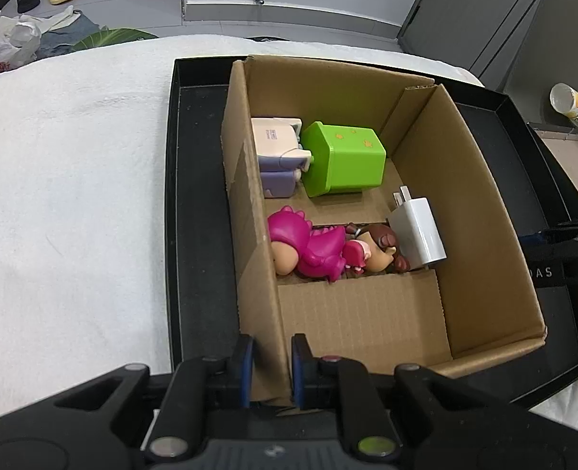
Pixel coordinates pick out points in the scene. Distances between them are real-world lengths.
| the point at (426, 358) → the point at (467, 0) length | 131.5 centimetres |
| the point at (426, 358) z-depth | 23.5 centimetres |
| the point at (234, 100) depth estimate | 20.1 centimetres |
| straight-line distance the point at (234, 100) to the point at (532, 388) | 34.7 centimetres |
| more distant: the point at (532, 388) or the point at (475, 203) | the point at (532, 388) |
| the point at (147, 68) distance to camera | 32.2 centimetres |
